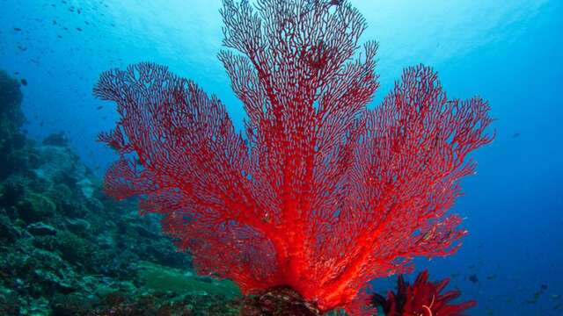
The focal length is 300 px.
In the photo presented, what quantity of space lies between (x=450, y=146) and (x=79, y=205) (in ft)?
46.1

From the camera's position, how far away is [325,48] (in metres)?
3.49

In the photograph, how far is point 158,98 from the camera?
4281 millimetres

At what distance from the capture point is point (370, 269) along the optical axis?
4.09 meters

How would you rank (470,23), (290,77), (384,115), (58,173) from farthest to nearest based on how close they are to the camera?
(470,23), (58,173), (384,115), (290,77)

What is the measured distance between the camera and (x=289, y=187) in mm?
3613

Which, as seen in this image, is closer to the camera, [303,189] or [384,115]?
[303,189]

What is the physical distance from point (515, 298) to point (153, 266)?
220 ft

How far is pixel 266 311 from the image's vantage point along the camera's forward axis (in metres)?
3.12

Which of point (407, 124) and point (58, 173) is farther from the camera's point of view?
point (58, 173)

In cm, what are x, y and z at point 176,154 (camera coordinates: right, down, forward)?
(-138, -5, 395)

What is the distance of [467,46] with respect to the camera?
42031 mm

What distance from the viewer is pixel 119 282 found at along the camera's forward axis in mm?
7801

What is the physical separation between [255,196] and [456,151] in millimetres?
2682

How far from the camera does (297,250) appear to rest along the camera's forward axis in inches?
146

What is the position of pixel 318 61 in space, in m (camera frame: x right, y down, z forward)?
(0.42, -1.12, 3.45)

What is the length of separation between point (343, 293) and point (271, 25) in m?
3.59

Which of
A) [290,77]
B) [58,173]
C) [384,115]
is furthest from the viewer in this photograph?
[58,173]

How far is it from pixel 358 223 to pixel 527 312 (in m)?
56.7

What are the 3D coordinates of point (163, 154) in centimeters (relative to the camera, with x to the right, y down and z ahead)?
(-157, -4, 400)

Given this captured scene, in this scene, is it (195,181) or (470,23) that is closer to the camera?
(195,181)

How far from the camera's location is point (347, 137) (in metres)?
4.18

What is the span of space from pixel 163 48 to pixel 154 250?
5447 cm
